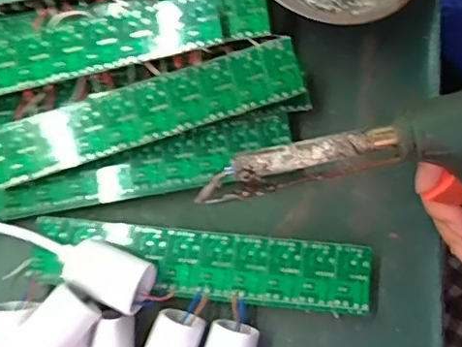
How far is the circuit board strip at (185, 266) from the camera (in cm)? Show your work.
Edges: (42, 234), (373, 264)
True size ≈ 20.0 cm
Size in pixels = √((373 - 42)² + (264 - 234)²) = 332 px
Focal length ≈ 550 px
Distance from the camera = focal length × true size / size in pixels = 550 × 20.0 / 332 = 33.1 cm
